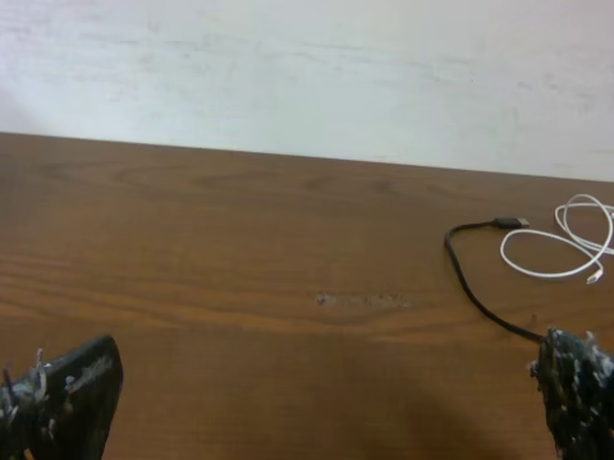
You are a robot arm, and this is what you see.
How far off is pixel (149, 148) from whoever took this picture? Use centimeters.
I'd say 60 cm.
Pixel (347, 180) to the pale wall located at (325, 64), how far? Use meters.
Close to 0.16 m.
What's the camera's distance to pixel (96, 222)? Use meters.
0.44 m from the camera.
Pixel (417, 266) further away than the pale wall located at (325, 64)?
No
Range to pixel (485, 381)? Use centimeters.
About 30 cm from the camera.
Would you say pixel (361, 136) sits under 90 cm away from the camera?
Yes
